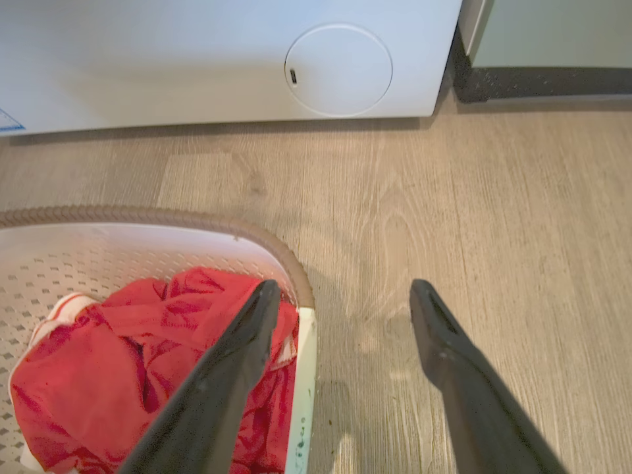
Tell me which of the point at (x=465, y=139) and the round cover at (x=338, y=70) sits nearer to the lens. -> The round cover at (x=338, y=70).
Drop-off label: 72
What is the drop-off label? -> 72
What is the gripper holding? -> Nothing; it's open and empty.
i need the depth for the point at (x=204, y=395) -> Roughly 0.074m.
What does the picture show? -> A gripper's two dark fingers are above a wood-look floor, beside a basket of red fabric and below a white appliance with a round cover.
